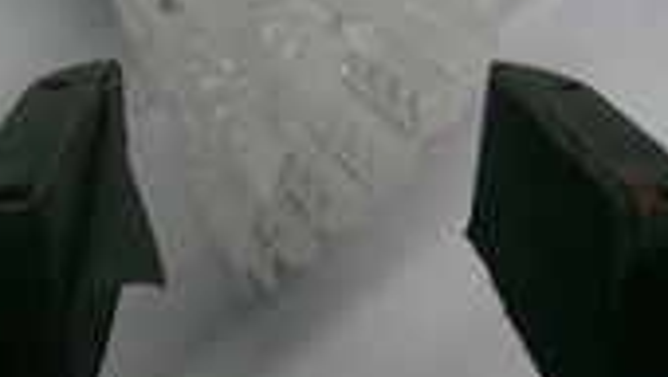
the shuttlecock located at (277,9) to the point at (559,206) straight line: 37 mm.
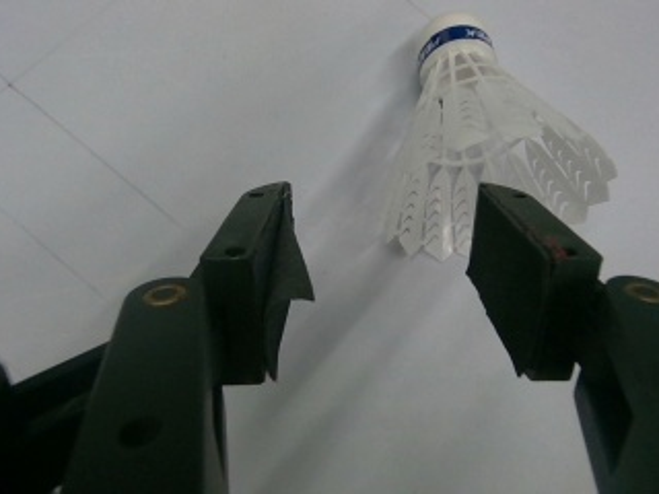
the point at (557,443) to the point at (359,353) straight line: 71 mm.
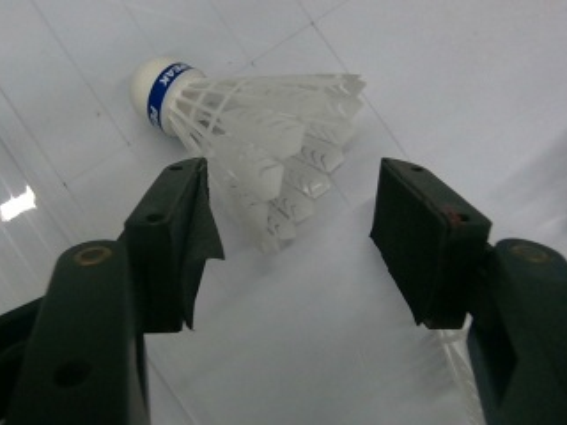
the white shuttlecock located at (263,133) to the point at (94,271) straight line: 68 mm.
